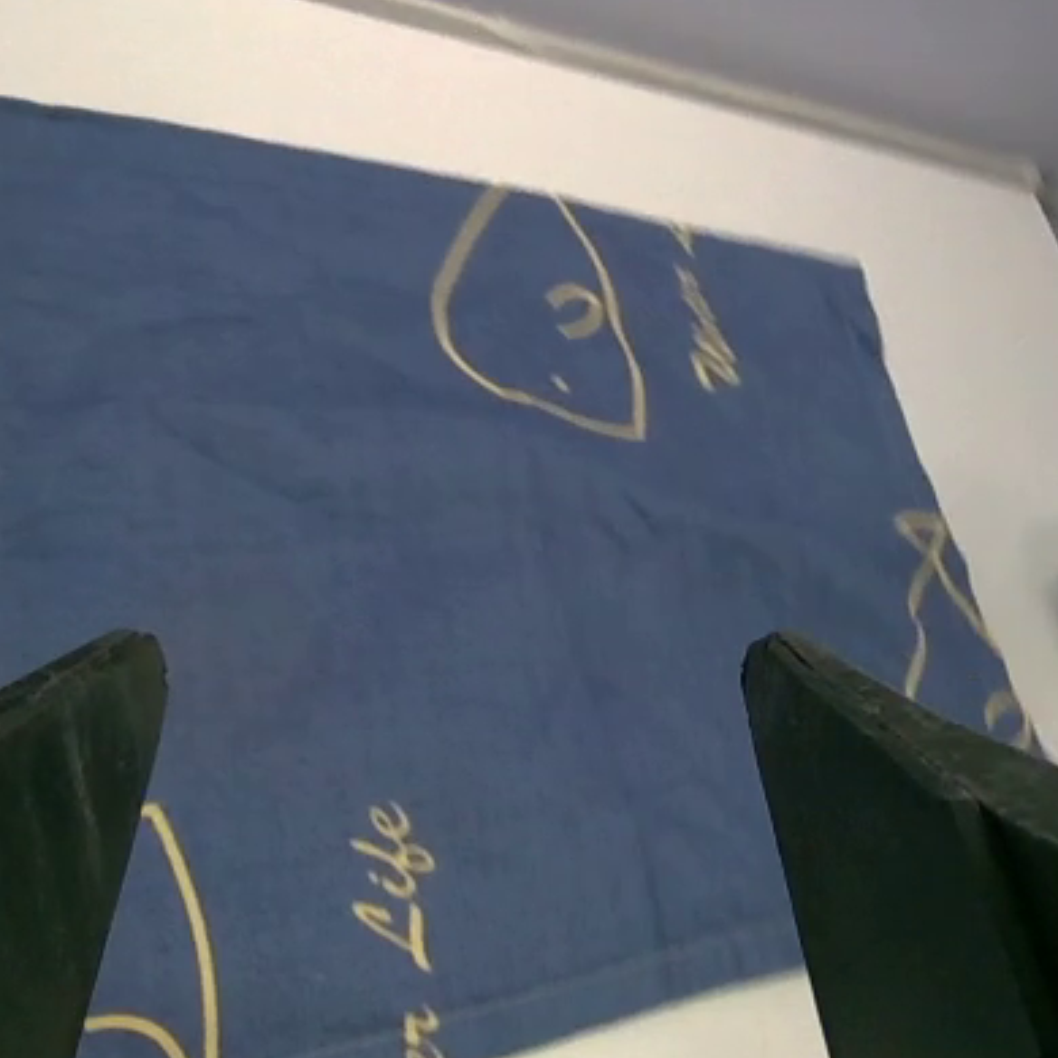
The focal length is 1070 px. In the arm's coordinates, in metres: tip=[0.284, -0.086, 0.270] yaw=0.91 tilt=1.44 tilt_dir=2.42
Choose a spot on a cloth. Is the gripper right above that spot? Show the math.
Cloth: pixel (454, 473)
Where the gripper would land: (156, 927)
Offset right in the picture ≈ 0.102 m
Offset up in the picture ≈ 0.202 m
Picture right, in the arm's axes = (cos(yaw), sin(yaw)) = (cos(0.91), sin(0.91)) = (0.614, 0.790)
Picture up, in the arm's axes = (-sin(yaw), cos(yaw)) = (-0.790, 0.614)
Move = offset right × picture right + offset up × picture up = 0.102 × (0.614, 0.790) + 0.202 × (-0.790, 0.614) = (-0.097, 0.205) m
Goal = tip + move = (0.284, -0.086) + (-0.097, 0.205) = (0.187, 0.119) m
Length of the move = √((-0.097)² + 0.205²) = 0.227 m
Lined up (within 0.02 m)? 0.227 ≥ 0.02, so no
